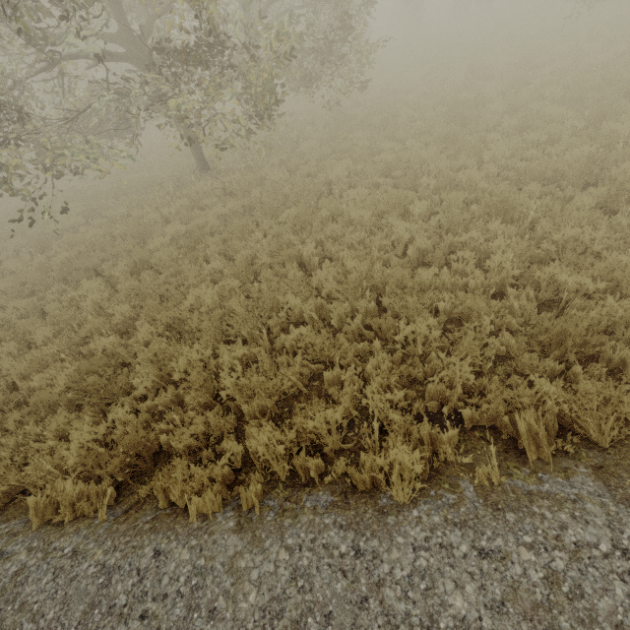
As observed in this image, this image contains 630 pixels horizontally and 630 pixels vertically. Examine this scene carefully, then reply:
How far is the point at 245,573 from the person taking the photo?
2.81 meters

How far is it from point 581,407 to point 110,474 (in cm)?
563

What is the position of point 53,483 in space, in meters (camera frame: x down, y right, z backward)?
(2.33, -3.61, -4.35)

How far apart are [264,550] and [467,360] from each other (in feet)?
10.3

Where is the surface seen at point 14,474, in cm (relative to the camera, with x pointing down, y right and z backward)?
(230, -433, -453)

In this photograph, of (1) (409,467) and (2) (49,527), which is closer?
(1) (409,467)

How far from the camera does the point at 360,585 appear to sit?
2570 mm

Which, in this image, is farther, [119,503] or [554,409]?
[119,503]

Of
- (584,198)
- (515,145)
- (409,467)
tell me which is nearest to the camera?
(409,467)

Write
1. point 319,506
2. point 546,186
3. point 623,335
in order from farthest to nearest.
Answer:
point 546,186, point 623,335, point 319,506

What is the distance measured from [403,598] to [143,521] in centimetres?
281

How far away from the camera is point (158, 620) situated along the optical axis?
2715 mm

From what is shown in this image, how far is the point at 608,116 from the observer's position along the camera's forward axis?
7.65 m

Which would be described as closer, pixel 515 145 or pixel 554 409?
pixel 554 409

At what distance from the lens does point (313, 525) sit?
300cm

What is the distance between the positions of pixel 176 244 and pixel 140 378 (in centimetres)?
459

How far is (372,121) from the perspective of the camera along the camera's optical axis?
12.0 meters

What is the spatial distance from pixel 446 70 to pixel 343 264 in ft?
51.1

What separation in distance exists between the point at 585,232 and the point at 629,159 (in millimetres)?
3049

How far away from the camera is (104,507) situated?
146 inches

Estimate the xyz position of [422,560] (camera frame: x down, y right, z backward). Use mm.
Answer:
(2016, 885, -2586)

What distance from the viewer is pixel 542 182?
258 inches

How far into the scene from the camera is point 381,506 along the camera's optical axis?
10.0 ft
